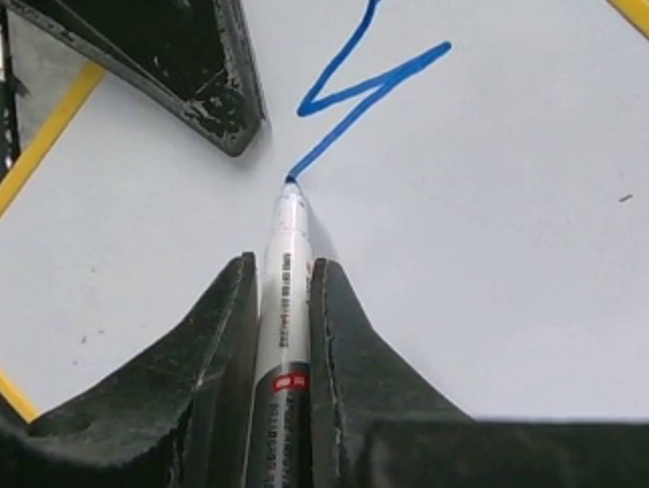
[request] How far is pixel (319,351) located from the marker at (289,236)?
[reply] 67 mm.
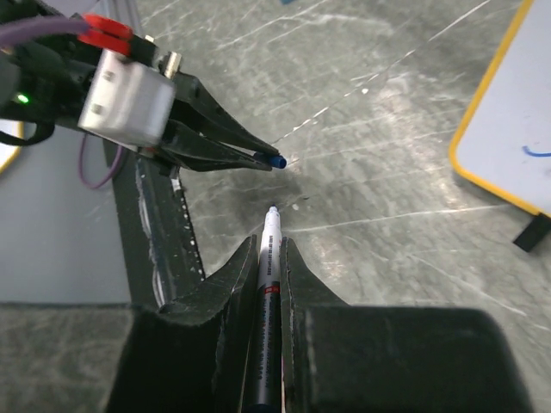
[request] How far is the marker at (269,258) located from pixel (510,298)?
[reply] 215 mm.
